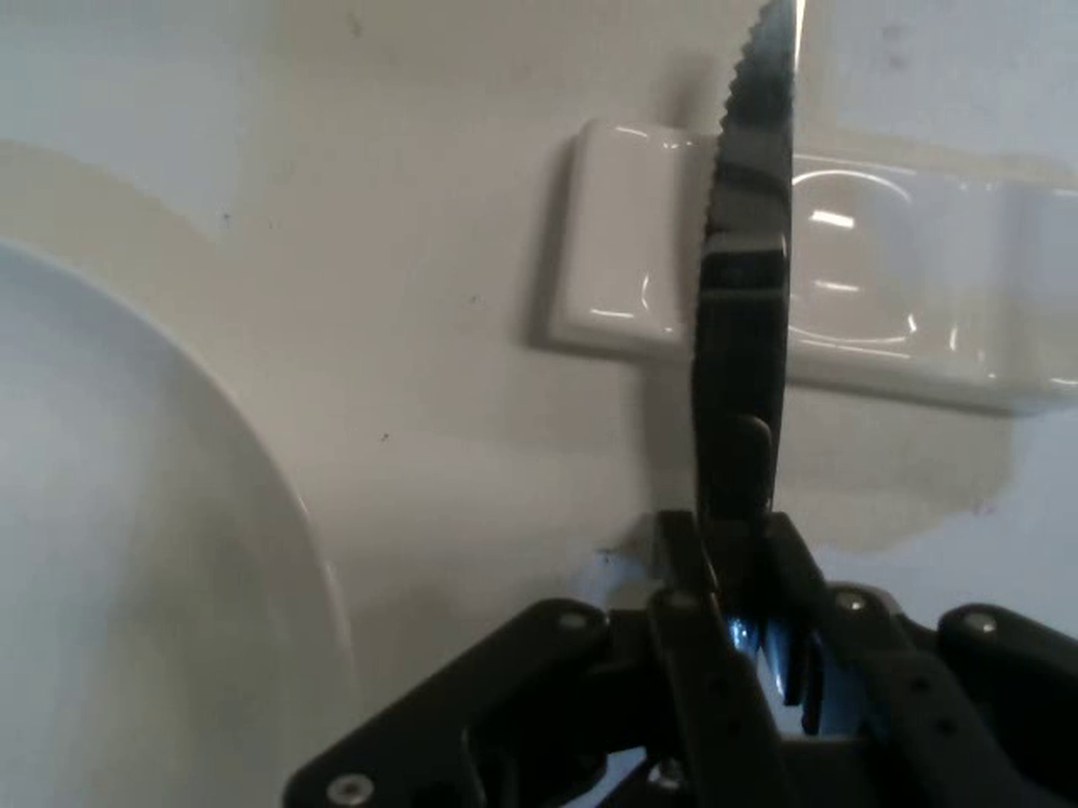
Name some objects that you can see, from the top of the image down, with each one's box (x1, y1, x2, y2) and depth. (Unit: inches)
white ceramic dish: [554, 123, 1078, 412], 7.7 in
white ceramic dish: [0, 246, 350, 808], 7.9 in

